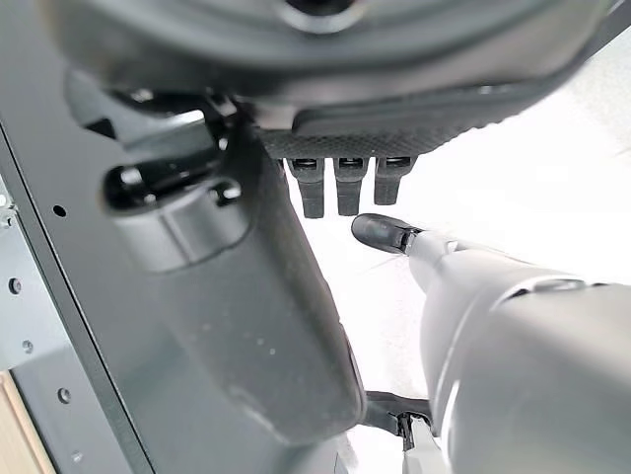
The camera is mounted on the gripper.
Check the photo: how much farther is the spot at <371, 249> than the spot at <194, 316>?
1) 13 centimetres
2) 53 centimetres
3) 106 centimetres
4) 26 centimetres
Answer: 2) 53 centimetres
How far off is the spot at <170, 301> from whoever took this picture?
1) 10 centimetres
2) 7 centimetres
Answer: 2) 7 centimetres
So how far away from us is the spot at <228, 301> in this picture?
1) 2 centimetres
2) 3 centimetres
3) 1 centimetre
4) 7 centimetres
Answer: 4) 7 centimetres
